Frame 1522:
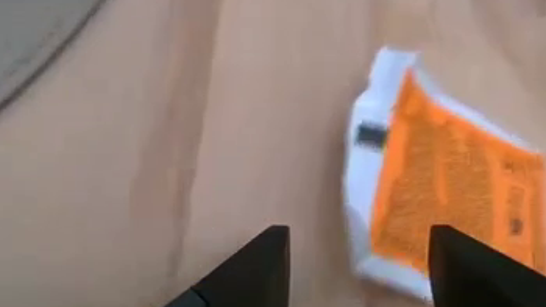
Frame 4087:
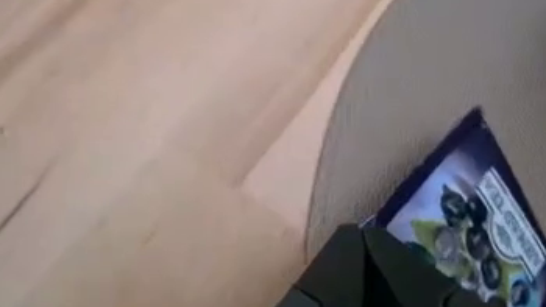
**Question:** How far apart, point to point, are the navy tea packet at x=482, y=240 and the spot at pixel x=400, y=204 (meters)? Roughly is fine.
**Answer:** From the navy tea packet at x=482, y=240 to the spot at pixel x=400, y=204 it is 0.03 m.

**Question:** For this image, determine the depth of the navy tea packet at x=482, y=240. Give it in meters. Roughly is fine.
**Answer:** The distance from the camera to the navy tea packet at x=482, y=240 is 0.14 m.

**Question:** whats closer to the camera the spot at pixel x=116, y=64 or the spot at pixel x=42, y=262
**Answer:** Measured from the camera, the closer of the spot at pixel x=116, y=64 and the spot at pixel x=42, y=262 is the spot at pixel x=42, y=262.

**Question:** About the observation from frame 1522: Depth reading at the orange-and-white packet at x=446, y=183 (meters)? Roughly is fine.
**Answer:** The photo places the orange-and-white packet at x=446, y=183 at a depth of 0.14 m.

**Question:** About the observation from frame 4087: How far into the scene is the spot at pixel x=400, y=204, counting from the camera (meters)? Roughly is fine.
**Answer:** The depth of the spot at pixel x=400, y=204 is 0.14 m.

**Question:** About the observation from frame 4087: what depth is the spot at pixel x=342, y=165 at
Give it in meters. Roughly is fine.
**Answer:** Relative to the camera, the spot at pixel x=342, y=165 sits at a depth of 0.15 m.

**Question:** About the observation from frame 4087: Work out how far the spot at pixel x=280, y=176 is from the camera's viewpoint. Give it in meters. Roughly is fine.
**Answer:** The spot at pixel x=280, y=176 has a depth from the camera of 0.14 m.

